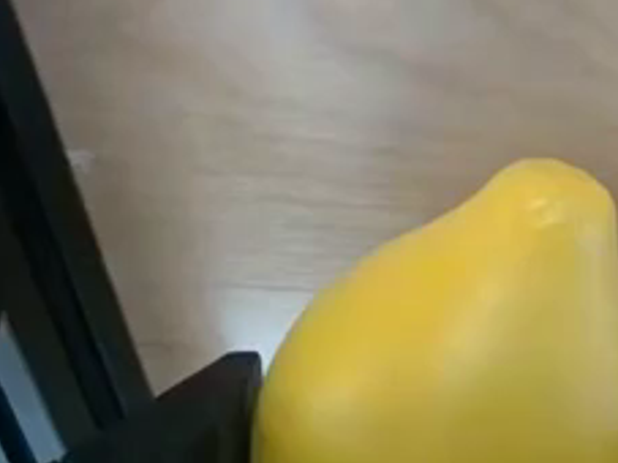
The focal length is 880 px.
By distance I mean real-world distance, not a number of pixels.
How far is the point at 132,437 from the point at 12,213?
0.06 metres

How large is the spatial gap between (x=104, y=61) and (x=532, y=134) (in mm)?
55

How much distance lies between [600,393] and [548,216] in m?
0.02

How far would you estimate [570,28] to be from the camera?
87 mm

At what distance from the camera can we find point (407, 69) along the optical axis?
9.7 cm

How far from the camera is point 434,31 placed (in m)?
0.09

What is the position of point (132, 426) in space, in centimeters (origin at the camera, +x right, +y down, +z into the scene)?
(-1.6, 1.8, 8.2)

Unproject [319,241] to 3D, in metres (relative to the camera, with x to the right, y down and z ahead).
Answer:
(0.002, 0.001, 0.115)

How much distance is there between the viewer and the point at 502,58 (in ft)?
0.30

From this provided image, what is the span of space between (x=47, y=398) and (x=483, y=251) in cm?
7.1

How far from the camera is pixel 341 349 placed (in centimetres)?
9.2

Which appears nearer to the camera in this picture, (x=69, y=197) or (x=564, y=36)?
(x=564, y=36)

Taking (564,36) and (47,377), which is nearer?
(564,36)

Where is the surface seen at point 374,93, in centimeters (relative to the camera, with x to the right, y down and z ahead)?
(0.8, -1.6, 10.0)

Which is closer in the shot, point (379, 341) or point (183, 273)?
point (379, 341)

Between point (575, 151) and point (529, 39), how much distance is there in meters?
0.01

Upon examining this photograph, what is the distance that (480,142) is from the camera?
0.10 m

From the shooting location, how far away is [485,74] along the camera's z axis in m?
0.09

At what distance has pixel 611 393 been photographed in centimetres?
8.7

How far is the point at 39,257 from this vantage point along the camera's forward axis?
127 millimetres
